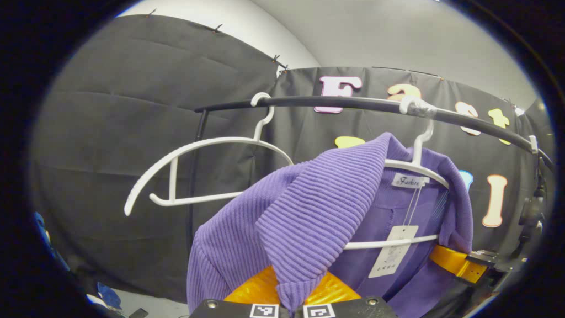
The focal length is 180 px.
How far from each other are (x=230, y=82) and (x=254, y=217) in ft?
3.79

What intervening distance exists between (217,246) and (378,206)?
0.544 ft

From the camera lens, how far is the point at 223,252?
12.4 centimetres

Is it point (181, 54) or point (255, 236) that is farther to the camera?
point (181, 54)

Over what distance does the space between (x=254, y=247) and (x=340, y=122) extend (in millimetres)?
991

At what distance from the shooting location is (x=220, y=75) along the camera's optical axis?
981 mm

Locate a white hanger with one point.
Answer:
[414,164]

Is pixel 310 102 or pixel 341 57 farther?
pixel 341 57

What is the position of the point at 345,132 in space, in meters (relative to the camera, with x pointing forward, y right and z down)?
(0.964, 0.360, -0.180)

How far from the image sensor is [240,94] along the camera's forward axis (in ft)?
3.63

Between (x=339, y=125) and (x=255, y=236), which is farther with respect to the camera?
(x=339, y=125)

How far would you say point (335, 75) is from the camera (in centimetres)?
106.2

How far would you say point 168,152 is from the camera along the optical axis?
2.504ft

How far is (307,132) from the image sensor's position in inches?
41.78

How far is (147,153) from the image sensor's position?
0.68 metres

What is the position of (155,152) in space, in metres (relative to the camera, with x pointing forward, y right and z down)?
(0.712, -0.628, -0.050)

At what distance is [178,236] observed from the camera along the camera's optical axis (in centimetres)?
77.5
